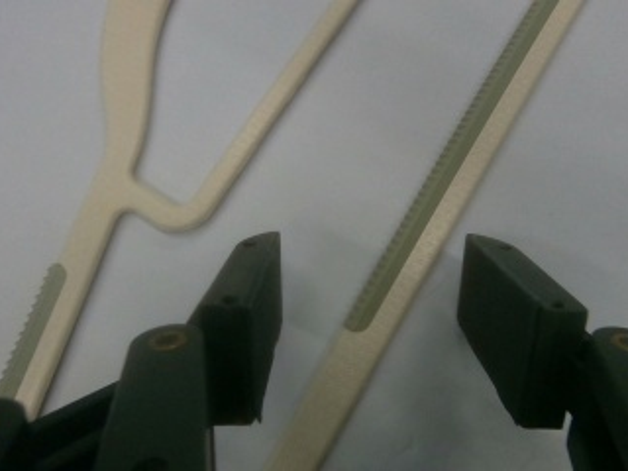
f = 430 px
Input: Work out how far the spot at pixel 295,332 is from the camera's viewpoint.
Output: 0.111 m
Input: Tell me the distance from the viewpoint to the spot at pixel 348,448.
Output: 0.104 m
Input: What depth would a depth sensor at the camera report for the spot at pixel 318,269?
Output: 0.114 m
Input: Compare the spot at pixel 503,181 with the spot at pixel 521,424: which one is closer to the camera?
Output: the spot at pixel 521,424
